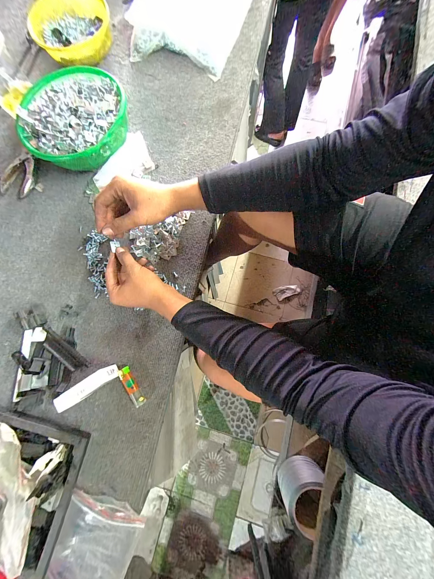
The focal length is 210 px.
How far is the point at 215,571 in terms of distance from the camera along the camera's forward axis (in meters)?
1.239

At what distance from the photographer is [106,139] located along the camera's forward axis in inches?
16.08

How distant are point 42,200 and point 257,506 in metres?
1.812

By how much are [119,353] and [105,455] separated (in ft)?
0.611

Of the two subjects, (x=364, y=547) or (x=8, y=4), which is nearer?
(x=364, y=547)

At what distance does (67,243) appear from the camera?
0.467 m

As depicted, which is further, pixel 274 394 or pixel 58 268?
pixel 58 268

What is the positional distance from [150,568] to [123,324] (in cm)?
181.5

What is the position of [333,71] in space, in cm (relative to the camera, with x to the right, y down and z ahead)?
(103.9, -193.7, 183.3)

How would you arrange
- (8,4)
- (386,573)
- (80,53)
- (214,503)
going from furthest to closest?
(214,503), (8,4), (80,53), (386,573)

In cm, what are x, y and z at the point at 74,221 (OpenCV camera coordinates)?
(-32.6, -15.6, 47.6)

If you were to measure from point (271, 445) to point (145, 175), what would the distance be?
5.052ft

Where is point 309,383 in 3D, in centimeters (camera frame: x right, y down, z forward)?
(11.7, 11.8, 26.4)

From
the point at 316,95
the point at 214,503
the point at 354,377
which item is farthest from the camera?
the point at 316,95

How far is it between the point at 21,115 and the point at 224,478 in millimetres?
1818

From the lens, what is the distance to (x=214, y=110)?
517mm

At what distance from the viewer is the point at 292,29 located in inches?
44.41

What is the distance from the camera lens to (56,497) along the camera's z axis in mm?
364

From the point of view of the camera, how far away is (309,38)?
130.9cm

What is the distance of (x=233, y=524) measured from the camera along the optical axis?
4.114 feet

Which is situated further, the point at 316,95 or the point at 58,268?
the point at 316,95

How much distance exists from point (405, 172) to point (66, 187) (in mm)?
637

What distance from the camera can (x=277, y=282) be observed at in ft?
4.903
